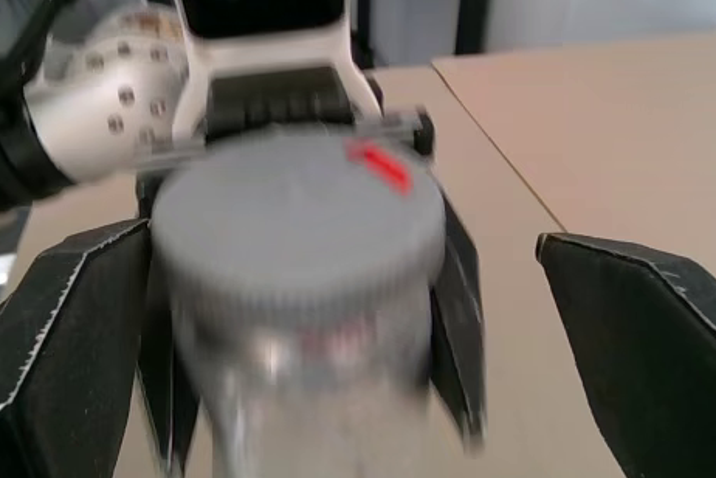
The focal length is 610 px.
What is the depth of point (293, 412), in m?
0.093
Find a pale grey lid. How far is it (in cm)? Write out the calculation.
Position in the image: (292, 228)
Endpoints: (154, 238), (443, 218)
Apparent span = √((443 − 154)² + (238 − 218)²) = 290 px
Actual span ≈ 4.5 cm
Depth = focal length × actual span ÷ apparent span = 610 × 4.5 ÷ 290 = 9.5 cm
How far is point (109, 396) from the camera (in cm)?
7.6
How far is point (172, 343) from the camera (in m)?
0.104
